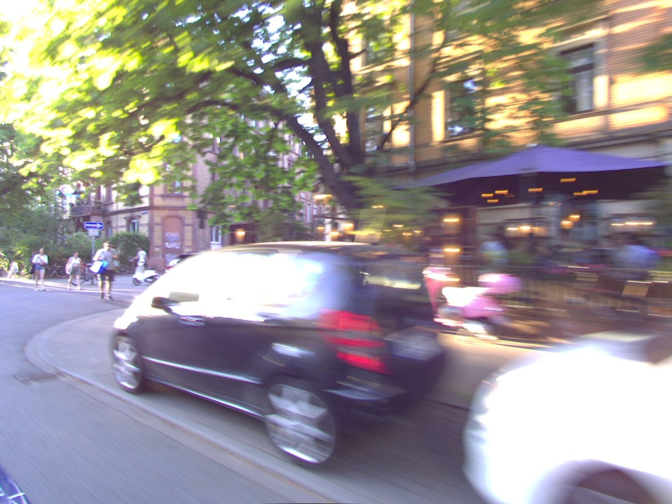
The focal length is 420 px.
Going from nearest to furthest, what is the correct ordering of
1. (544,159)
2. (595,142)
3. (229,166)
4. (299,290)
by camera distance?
(299,290) < (544,159) < (595,142) < (229,166)

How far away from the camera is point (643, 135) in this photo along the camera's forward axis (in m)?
11.6

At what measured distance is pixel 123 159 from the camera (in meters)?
7.64

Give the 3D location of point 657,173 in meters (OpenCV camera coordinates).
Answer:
(6.31, -1.50, 8.59)

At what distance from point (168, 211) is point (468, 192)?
74.5ft

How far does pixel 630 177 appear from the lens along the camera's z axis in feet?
31.8

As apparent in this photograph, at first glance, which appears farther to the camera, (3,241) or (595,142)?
(3,241)

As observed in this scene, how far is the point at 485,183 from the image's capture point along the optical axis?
407 inches

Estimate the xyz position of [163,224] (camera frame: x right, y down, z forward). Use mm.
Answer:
(-11969, -1831, 28425)

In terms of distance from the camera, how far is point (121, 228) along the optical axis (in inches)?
1215

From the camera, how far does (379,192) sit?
339 inches

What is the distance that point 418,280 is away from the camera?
3280 mm

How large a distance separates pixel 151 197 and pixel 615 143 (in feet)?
85.4

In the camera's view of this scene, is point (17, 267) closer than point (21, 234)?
Yes

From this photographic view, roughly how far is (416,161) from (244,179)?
6.56 m

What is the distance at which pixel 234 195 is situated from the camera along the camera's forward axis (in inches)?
580

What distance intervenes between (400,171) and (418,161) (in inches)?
29.5

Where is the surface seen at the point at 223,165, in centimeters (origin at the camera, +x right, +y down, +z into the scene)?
(-387, -289, 1423)

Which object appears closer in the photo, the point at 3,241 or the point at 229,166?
the point at 229,166

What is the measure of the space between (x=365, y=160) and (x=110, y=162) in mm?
6439

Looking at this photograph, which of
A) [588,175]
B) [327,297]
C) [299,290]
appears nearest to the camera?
[327,297]

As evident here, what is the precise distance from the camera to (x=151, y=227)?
28.2 meters

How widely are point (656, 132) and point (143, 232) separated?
28.0 m
